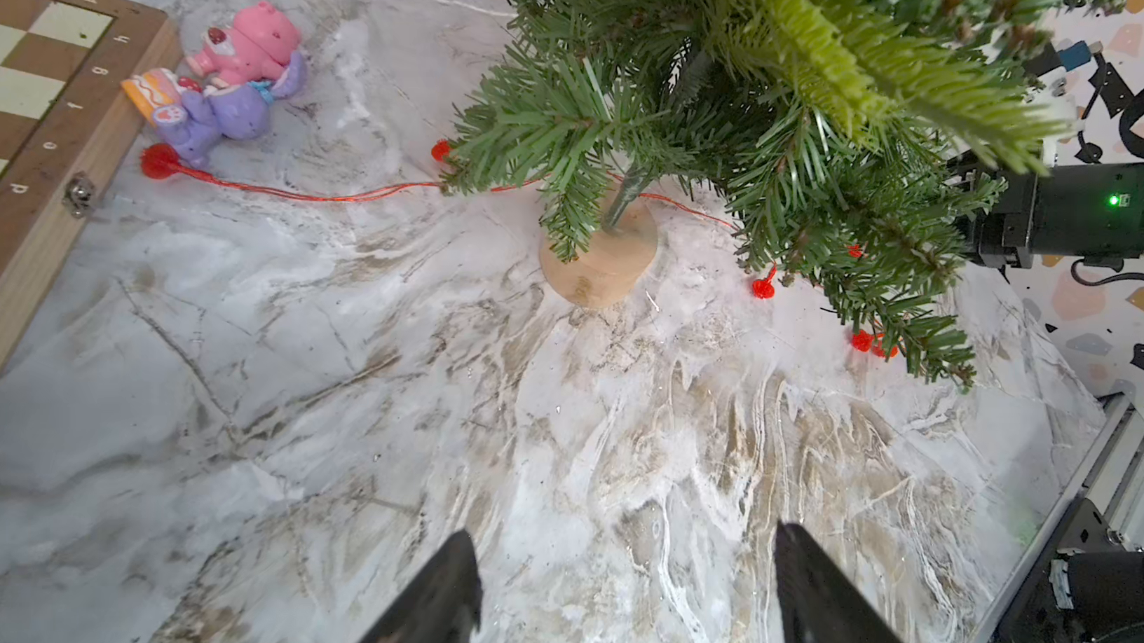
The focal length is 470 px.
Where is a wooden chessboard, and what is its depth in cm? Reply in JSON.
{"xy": [76, 122], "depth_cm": 23.8}
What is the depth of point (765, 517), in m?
0.322
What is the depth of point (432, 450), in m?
0.262
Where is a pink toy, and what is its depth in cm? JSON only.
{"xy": [244, 52], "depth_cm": 29.8}
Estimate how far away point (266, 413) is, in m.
0.241
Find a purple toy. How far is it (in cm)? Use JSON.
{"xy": [212, 116], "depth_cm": 26.7}
